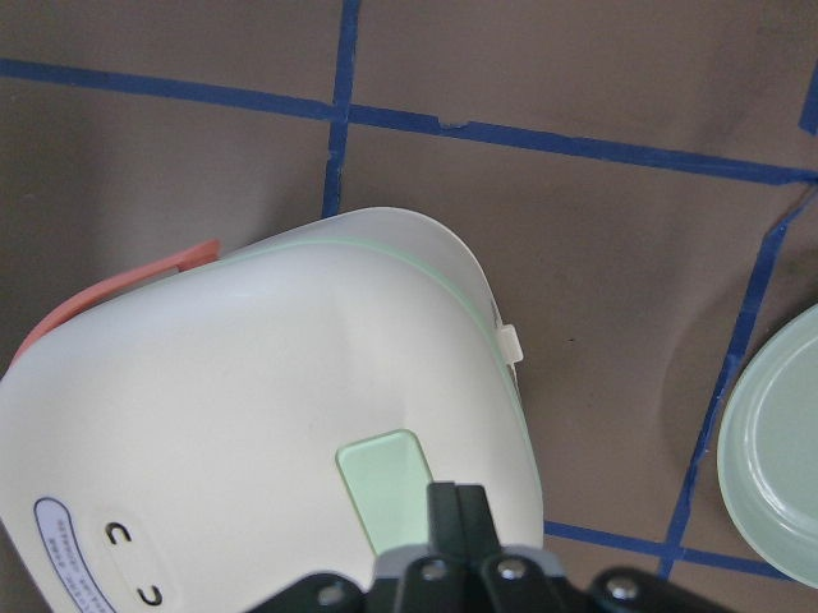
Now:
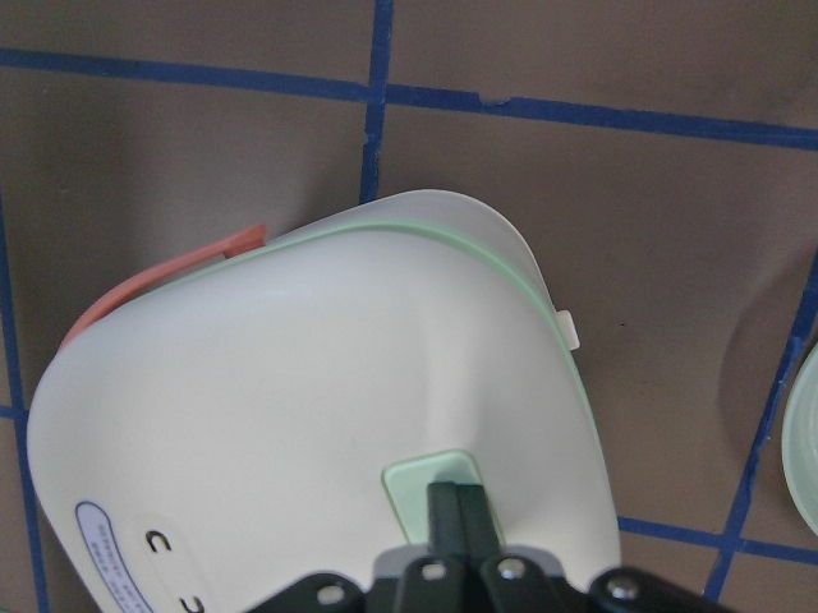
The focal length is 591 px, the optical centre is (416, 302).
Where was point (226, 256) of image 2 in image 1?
[180, 269]
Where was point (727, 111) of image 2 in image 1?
[670, 142]
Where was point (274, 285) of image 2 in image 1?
[225, 299]
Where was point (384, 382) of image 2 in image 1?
[327, 392]
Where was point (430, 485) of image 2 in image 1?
moved
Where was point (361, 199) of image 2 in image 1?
[322, 214]
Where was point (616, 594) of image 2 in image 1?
on the gripper
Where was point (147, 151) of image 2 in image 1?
[113, 160]
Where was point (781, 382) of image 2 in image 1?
[719, 398]
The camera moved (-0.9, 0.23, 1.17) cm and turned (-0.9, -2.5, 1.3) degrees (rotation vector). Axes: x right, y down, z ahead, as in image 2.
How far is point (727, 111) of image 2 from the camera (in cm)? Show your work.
Match in image 1: (670, 142)
Lens distortion: small
Without the rotation = (670, 142) rotated by (0.9, 2.5, -1.3) degrees = (698, 123)
Disparity in x = 698 - 727 = -29 px
Pixels from centre = 698 - 416 = 282 px
Depth = (focal length * move right - pixels from centre * move ahead) / disparity = (591 * (-0.9) - 282 * 1.17) / (-29) = (-531.9 - 329.94) / (-29) = -861.84 / (-29) = 29.7 cm
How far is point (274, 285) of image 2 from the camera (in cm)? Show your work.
Match in image 1: (225, 299)
Lens distortion: small
Without the rotation = (225, 299) rotated by (0.9, 2.5, -1.3) degrees = (253, 294)
Disparity in x = 253 - 274 = -21 px
Pixels from centre = 253 - 416 = -163 px
Depth = (focal length * move right - pixels from centre * move ahead) / disparity = (591 * (-0.9) - (-163) * 1.17) / (-21) = (-531.9 - (-190.71)) / (-21) = -341.19 / (-21) = 16.2 cm
